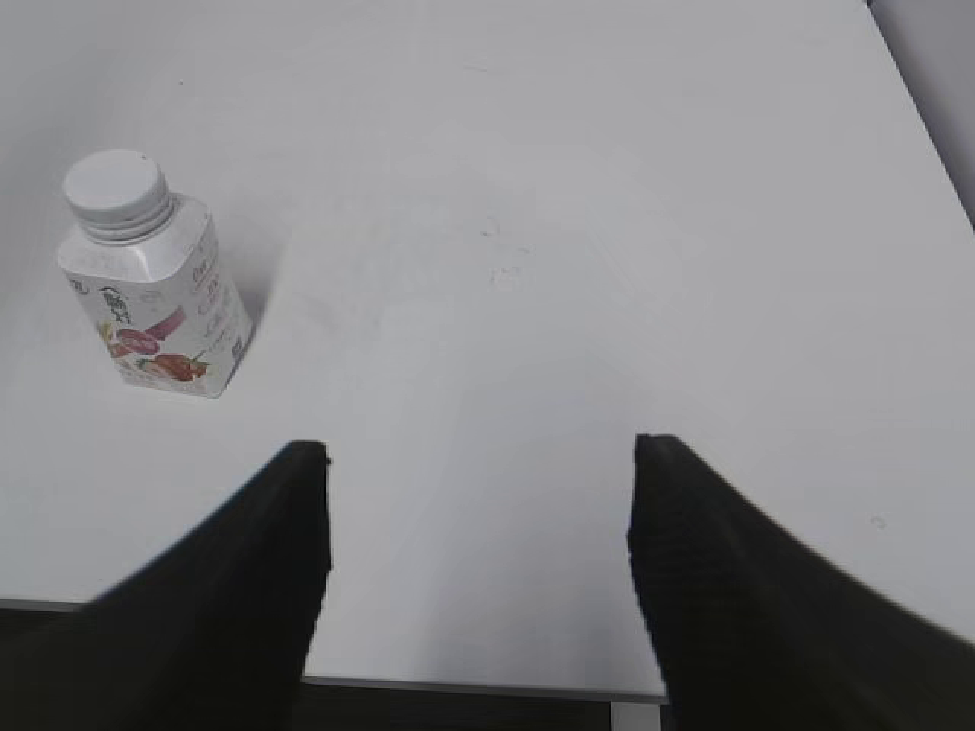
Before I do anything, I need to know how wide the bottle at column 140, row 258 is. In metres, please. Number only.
0.063

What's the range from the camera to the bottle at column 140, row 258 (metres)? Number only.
0.307

